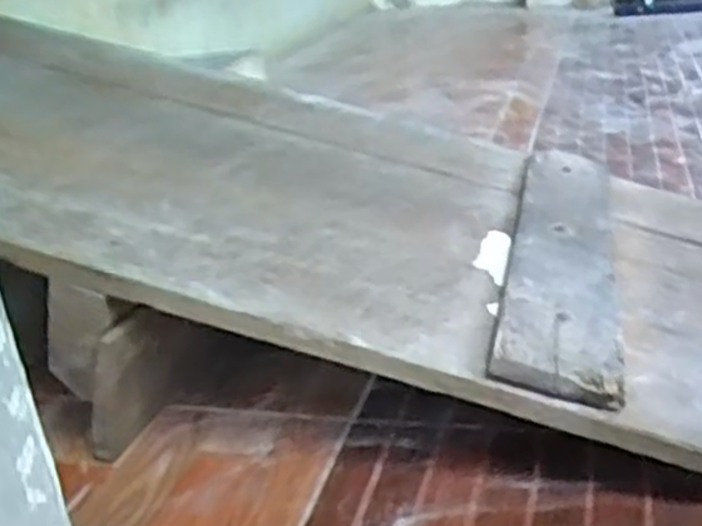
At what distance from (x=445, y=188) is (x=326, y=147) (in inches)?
5.47

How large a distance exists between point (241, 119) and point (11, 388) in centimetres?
74.9

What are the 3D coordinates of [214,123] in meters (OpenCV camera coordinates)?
(-0.149, -0.153, 0.934)

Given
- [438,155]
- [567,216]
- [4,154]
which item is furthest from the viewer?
[438,155]

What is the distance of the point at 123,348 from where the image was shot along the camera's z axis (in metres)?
0.659

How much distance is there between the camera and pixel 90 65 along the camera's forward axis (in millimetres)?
1005

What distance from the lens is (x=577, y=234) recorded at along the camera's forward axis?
0.803 metres

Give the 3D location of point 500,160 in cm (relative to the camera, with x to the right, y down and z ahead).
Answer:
(18.0, -12.3, 101.1)

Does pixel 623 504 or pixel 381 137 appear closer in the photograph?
pixel 623 504

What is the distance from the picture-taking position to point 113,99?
934 mm

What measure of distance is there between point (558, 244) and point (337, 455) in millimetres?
277

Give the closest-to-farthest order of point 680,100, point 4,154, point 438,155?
point 4,154, point 438,155, point 680,100

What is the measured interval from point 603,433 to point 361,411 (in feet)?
0.772

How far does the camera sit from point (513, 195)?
36.17 inches

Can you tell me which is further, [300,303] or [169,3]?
[169,3]

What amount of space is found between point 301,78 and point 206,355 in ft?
4.945

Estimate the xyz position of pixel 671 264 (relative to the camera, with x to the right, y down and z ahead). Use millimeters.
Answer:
(316, 2, 822)

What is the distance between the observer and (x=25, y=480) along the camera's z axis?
0.242 meters

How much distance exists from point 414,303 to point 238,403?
0.709 feet

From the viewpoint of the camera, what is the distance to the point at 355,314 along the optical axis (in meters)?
0.626

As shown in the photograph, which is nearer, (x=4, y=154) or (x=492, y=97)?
(x=4, y=154)

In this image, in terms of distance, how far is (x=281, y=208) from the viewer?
0.756 metres

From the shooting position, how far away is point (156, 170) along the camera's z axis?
0.779 m
